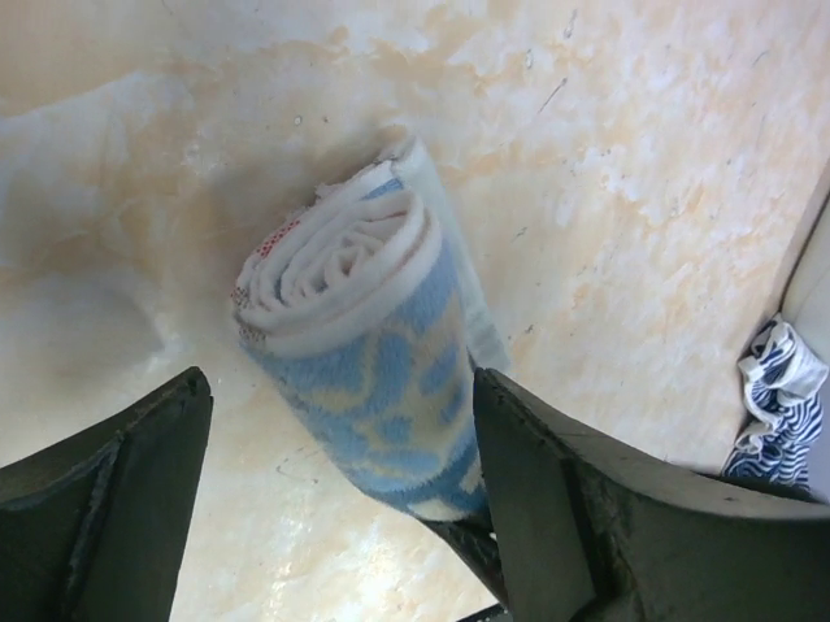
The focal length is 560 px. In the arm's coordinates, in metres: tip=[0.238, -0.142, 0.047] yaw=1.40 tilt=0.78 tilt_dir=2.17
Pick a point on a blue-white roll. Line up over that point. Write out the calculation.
Blue-white roll: at (365, 323)
Going straight down, the gripper lands at: (340, 383)
Offset right in the picture ≈ -0.001 m
Offset up in the picture ≈ 0.021 m
Picture right, in the arm's axes = (cos(yaw), sin(yaw)) = (cos(1.40), sin(1.40)) = (0.170, 0.985)
Picture up, in the arm's axes = (-sin(yaw), cos(yaw)) = (-0.985, 0.170)
Move = offset right × picture right + offset up × picture up = -0.001 × (0.170, 0.985) + 0.021 × (-0.985, 0.170) = (-0.021, 0.003) m
Target = tip + move = (0.238, -0.142) + (-0.021, 0.003) = (0.217, -0.139) m
Distance to move = √((-0.021)² + 0.003²) = 0.021 m
Already lined up (within 0.02 m)? 0.021 ≥ 0.02, so no
